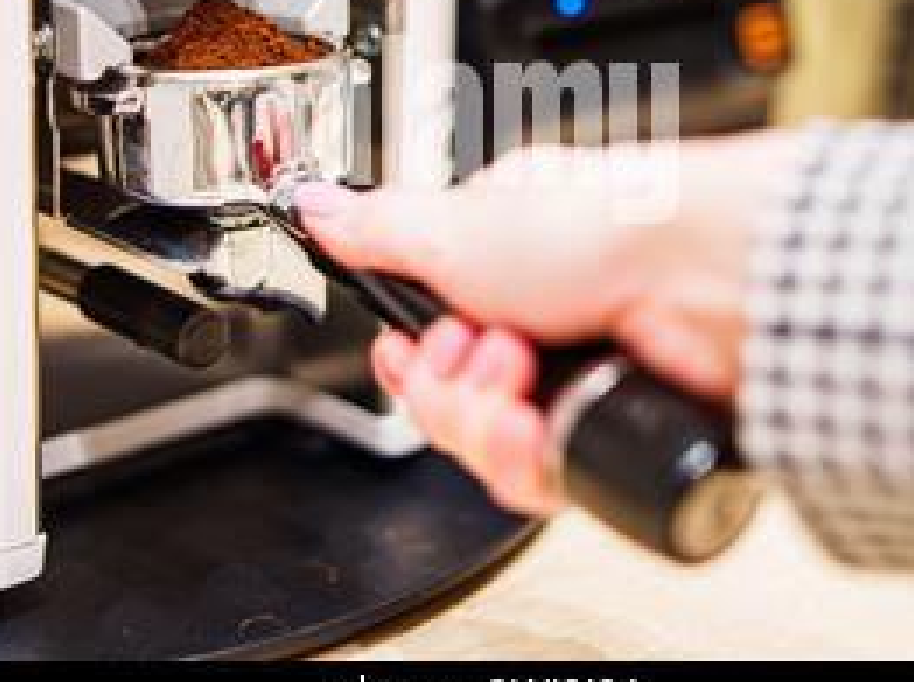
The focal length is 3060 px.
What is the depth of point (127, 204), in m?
0.870
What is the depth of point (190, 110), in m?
0.845
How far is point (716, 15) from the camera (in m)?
1.166
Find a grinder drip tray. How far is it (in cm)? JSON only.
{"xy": [208, 554], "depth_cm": 92.7}
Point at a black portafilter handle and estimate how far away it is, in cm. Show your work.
Position in the image: (611, 431)
Opposite edges: (302, 236), (744, 522)
Span in pixels = √((744 − 302)² + (522 − 236)²) = 526 px
True span ≈ 12.0 cm
Distance from the camera = focal length × true span / span in pixels = 3060 × 12.0 / 526 = 69.8 cm
